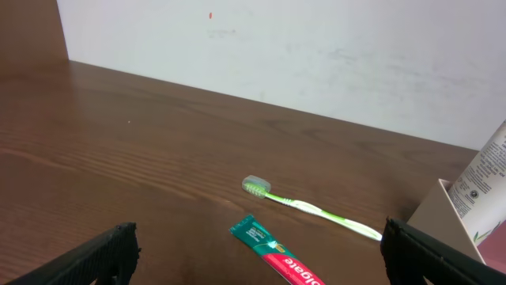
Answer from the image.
> fingertips to the white tube seen at <477, 192>, forward component along the tool axis only?
[A] 5.0 inches [B] 7.3 inches
[A]
> tool tip to the toothpaste seen at <248, 230>, distance please
[A] 4.2 inches [B] 2.2 inches [C] 15.6 inches [D] 8.1 inches
[D]
> do i go right to grab the white tube seen at <477, 192>?
[A] No [B] Yes
[B]
> I want to know how far the green toothbrush seen at <255, 185> is from the camera.
[A] 95.8 inches [B] 26.5 inches [C] 14.0 inches [D] 50.4 inches
[C]
